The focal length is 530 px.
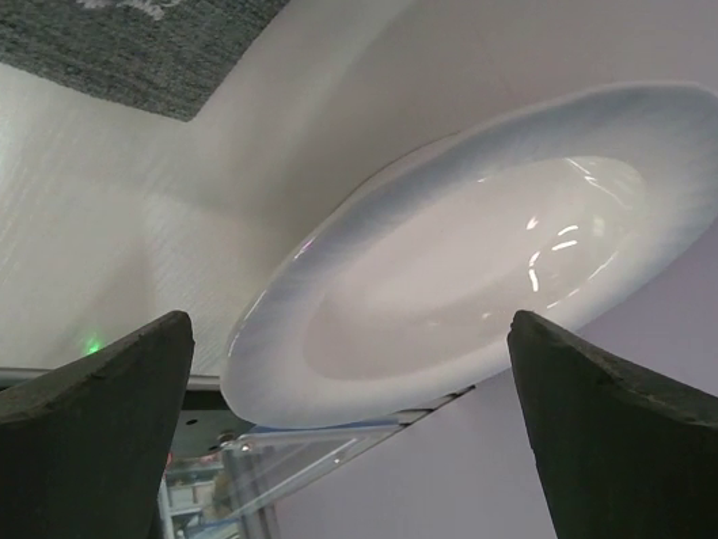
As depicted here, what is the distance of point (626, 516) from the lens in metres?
0.088

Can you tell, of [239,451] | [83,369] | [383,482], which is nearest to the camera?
[83,369]

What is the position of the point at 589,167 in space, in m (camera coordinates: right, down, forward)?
(0.086, -0.038, 0.196)

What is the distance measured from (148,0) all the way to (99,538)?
104 millimetres

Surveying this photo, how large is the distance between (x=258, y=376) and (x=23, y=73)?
0.113 m

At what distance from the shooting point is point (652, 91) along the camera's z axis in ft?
0.423

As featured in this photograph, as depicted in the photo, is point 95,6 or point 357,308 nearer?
point 95,6

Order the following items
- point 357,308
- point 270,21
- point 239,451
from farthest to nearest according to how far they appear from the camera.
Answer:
point 239,451 → point 357,308 → point 270,21

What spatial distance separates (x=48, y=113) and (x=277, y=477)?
0.446 m

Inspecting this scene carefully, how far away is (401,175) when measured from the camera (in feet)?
0.395

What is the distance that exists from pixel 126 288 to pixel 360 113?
0.331 ft

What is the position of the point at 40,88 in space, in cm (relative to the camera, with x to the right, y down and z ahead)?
(-7.0, -4.0, 11.4)

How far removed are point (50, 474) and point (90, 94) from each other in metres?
0.079

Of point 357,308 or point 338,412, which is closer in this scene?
point 357,308

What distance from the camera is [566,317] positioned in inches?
10.88

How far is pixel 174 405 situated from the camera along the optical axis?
0.439 feet

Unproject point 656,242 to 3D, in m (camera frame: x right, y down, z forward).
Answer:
(0.129, -0.012, 0.229)

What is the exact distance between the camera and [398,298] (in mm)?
245

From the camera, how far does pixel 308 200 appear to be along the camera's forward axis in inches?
7.05

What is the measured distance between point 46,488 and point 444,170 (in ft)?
0.322

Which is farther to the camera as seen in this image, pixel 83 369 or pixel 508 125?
pixel 508 125

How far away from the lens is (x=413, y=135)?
0.561ft

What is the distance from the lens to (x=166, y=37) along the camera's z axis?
114mm
